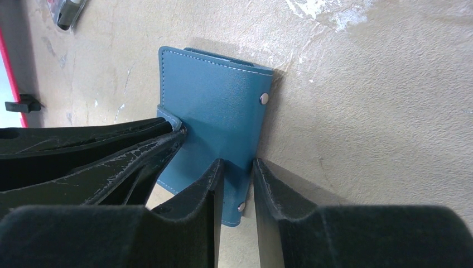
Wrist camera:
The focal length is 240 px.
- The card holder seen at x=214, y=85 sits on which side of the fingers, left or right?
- left
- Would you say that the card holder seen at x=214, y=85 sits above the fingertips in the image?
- yes
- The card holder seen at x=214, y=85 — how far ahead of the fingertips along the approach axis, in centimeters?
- approximately 3.0 centimeters
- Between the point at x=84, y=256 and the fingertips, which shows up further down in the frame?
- the point at x=84, y=256
